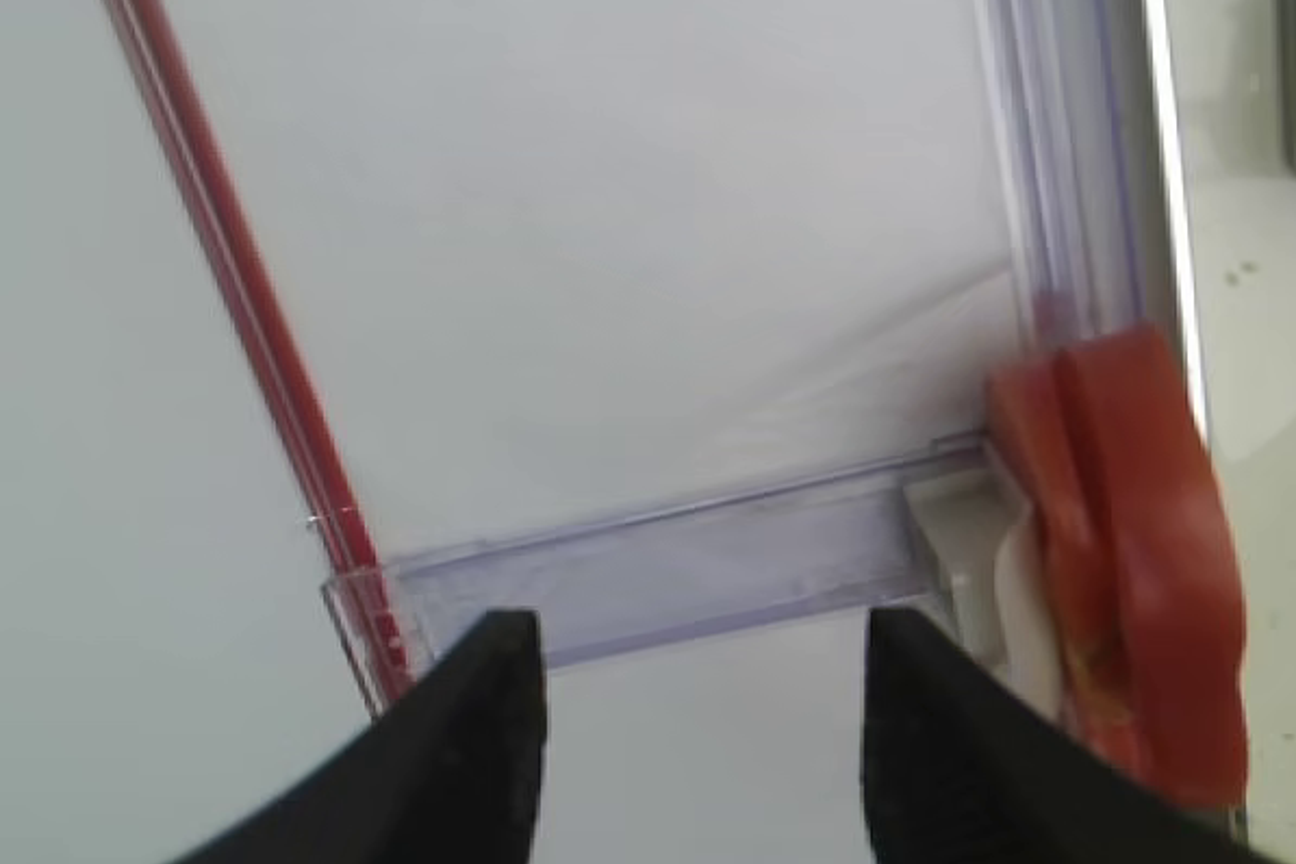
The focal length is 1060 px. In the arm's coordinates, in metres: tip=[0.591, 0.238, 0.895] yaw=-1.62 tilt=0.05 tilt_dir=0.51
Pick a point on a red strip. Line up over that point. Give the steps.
Red strip: at (142, 24)
Where the gripper would land: (710, 395)
Offset right in the picture ≈ -0.111 m
Offset up in the picture ≈ 0.074 m
Picture right, in the arm's axes = (cos(yaw), sin(yaw)) = (cos(-1.62), sin(-1.62)) = (-0.049, -0.999)
Picture up, in the arm's axes = (-sin(yaw), cos(yaw)) = (0.999, -0.049)
Move = offset right · picture right + offset up · picture up = -0.111 · (-0.049, -0.999) + 0.074 · (0.999, -0.049) = (0.079, 0.107) m
Goal = tip + move = (0.591, 0.238) + (0.079, 0.107) = (0.670, 0.345) m
Distance to move = √(0.079² + 0.107²) = 0.133 m
Lined up before moving (within 0.02 m)? 0.133 ≥ 0.02, so no
